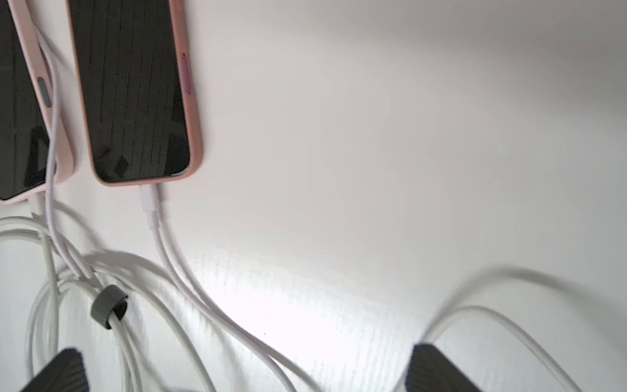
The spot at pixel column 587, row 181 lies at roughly 18.1 cm from the camera.
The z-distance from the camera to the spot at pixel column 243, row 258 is 22.6 cm.
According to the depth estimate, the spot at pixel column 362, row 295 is 21.2 cm from the camera.
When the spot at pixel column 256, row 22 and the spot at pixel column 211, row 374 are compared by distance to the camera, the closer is the spot at pixel column 256, row 22.
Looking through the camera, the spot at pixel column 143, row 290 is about 23.2 cm away.
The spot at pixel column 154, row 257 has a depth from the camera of 24.2 cm.
